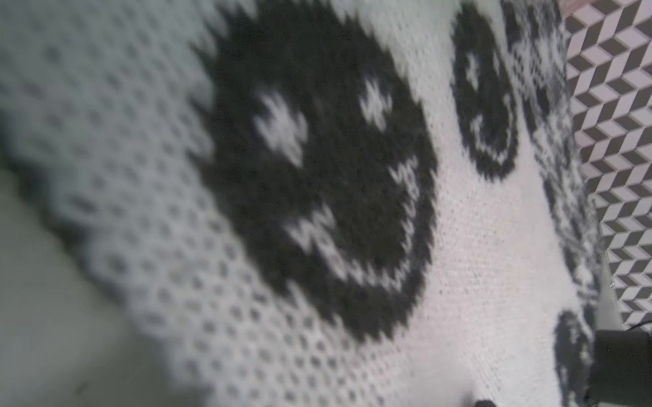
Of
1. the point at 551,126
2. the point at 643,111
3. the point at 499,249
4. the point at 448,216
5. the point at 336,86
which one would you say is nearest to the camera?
the point at 336,86

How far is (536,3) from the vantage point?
0.198 m

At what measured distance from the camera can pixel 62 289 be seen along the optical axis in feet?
0.226

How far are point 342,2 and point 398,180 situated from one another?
4.0 centimetres

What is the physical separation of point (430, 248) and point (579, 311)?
0.161 metres

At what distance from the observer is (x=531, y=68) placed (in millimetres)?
173

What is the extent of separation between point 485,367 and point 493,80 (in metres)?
0.114

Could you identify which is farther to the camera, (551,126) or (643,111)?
(643,111)

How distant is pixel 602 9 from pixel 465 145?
44.8cm

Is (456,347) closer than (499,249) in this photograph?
Yes

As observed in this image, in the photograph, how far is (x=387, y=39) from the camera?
81 millimetres

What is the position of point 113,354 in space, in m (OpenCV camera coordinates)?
(-0.046, 0.031, 0.071)

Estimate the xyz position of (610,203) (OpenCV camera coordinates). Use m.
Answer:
(0.446, -0.001, 0.405)

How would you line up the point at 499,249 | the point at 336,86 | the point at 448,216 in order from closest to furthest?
the point at 336,86, the point at 448,216, the point at 499,249

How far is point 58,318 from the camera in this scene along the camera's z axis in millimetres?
68

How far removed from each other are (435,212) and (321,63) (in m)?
0.049

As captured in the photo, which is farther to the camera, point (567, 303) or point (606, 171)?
point (606, 171)

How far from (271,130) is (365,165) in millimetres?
23

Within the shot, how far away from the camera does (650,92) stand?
341mm

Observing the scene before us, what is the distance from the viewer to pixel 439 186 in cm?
8.8

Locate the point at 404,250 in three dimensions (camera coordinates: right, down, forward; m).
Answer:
(0.021, 0.012, 0.075)

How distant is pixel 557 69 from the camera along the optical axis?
0.216 meters

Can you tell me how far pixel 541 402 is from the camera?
0.110 metres
